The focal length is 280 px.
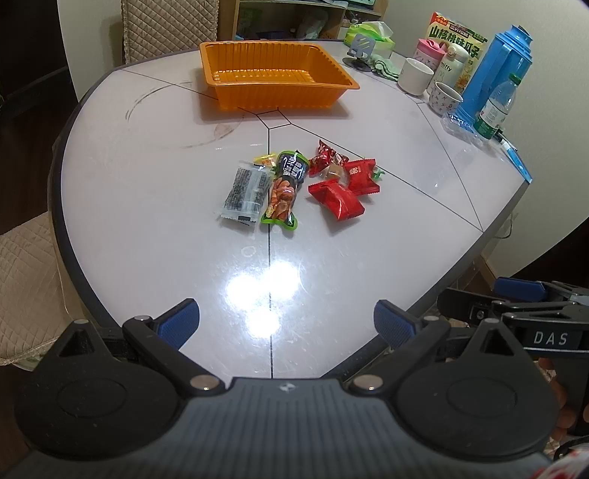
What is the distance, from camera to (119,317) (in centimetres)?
24.3

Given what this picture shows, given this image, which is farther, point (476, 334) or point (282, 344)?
point (282, 344)

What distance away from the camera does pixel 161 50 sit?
920 millimetres

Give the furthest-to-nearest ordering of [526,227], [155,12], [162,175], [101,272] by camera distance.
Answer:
[526,227]
[155,12]
[162,175]
[101,272]

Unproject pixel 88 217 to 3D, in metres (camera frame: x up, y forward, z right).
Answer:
(0.027, 0.288, -0.266)

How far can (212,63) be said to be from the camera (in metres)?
0.487

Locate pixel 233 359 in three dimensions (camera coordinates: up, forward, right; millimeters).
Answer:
(-119, 253, -59)

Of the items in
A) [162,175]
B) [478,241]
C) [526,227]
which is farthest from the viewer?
[526,227]

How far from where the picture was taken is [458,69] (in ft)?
1.876

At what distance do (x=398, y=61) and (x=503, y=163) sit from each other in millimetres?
516

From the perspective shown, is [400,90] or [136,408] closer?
[136,408]

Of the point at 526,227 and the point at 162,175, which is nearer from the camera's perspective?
the point at 162,175

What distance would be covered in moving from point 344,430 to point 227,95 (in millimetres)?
469

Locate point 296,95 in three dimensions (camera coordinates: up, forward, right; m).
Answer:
(0.253, 0.447, 0.004)

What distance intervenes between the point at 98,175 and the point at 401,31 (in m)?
1.611

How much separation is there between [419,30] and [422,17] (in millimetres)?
84

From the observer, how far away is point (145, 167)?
0.345 metres

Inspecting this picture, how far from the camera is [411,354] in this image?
7.2 centimetres

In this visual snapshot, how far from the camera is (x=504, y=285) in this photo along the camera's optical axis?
8.30 inches

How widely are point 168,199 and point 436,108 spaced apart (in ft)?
2.191

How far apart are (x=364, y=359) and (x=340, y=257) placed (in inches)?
4.98

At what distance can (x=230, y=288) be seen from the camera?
0.950 feet

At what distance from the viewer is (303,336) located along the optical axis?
280mm
